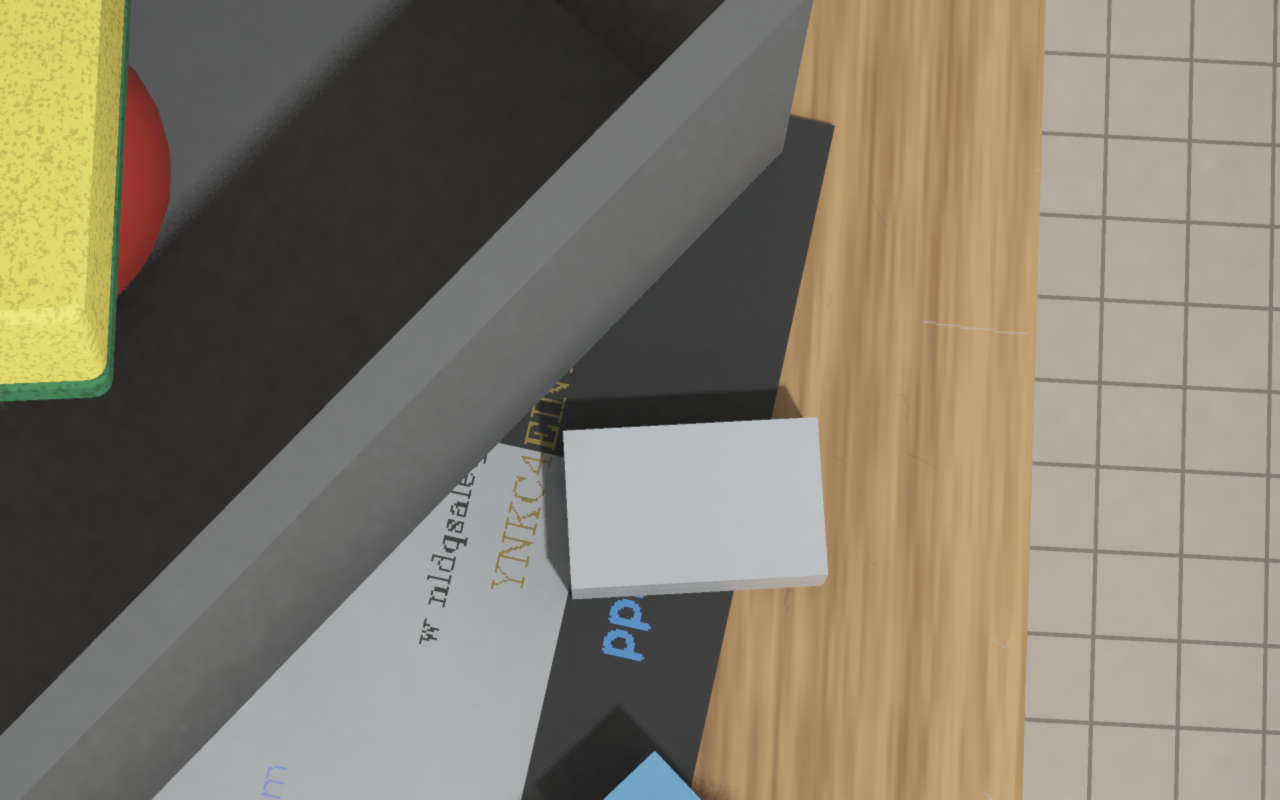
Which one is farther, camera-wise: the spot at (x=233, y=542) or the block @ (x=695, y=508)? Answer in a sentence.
That would be the block @ (x=695, y=508).
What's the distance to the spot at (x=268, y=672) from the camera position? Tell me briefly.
Roughly 683 mm.
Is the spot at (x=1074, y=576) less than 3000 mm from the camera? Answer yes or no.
yes
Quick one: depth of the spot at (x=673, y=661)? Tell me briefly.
Somewhere near 692 mm.
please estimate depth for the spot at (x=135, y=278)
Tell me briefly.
Looks like 704 mm.
